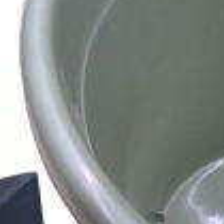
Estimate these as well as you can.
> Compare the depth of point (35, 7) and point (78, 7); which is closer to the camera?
point (35, 7)
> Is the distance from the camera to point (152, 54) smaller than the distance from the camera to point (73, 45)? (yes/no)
no
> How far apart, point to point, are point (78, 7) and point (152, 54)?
approximately 5.0 centimetres
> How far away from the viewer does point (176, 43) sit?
approximately 20.5 centimetres
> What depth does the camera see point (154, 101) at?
approximately 20.6 centimetres
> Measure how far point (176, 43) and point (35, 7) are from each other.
approximately 8.7 centimetres
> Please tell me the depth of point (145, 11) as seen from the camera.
approximately 19.4 centimetres
